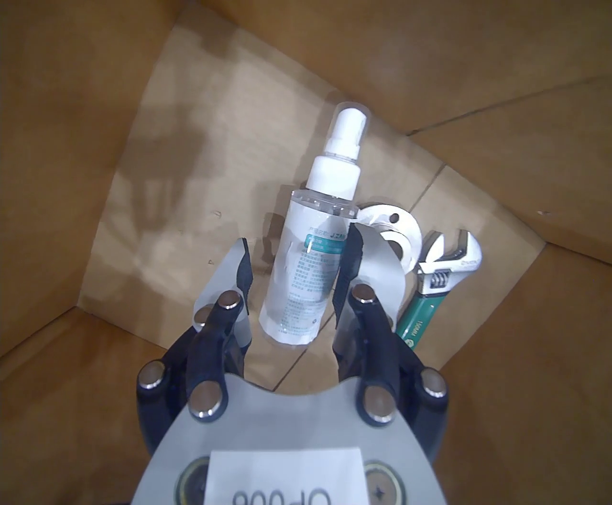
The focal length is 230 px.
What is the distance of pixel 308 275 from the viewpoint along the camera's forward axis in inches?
4.95

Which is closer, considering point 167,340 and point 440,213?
point 440,213

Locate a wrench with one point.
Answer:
[441,273]

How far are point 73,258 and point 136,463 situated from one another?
0.124 meters

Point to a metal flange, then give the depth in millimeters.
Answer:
(403, 228), 144 millimeters

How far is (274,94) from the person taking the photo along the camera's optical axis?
129 millimetres

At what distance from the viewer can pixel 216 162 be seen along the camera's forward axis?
0.140 meters

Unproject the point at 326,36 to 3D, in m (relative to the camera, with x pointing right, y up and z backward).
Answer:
(0.012, 0.086, -0.089)

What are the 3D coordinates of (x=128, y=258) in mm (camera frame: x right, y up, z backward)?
(-117, -9, -156)

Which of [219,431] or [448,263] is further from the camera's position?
[448,263]

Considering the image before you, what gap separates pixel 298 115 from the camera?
0.435 feet

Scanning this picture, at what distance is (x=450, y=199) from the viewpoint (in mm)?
148

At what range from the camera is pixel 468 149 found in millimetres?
109

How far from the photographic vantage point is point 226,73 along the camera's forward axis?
4.91 inches

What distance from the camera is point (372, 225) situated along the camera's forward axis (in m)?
0.145

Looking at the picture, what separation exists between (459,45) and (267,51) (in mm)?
102

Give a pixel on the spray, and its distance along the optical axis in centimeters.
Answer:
(307, 276), 12.6 centimeters

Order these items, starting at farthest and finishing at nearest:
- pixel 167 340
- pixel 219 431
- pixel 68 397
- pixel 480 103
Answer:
pixel 167 340 → pixel 68 397 → pixel 480 103 → pixel 219 431

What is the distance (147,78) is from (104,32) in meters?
0.038
